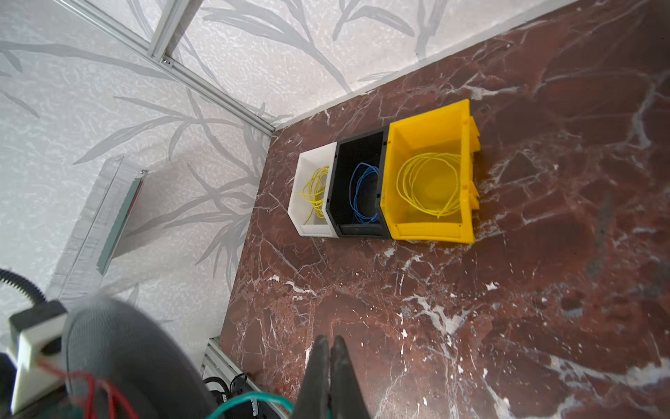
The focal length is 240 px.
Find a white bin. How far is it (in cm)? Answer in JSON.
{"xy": [311, 229], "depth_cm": 52.7}
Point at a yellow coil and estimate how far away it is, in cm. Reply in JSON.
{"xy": [315, 192], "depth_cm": 57.7}
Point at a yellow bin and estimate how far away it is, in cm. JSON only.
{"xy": [427, 232], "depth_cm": 35.2}
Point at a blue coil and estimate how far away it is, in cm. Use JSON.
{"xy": [362, 192], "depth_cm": 51.0}
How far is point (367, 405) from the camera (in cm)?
38.1
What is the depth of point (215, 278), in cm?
80.3
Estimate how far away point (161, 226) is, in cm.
69.6
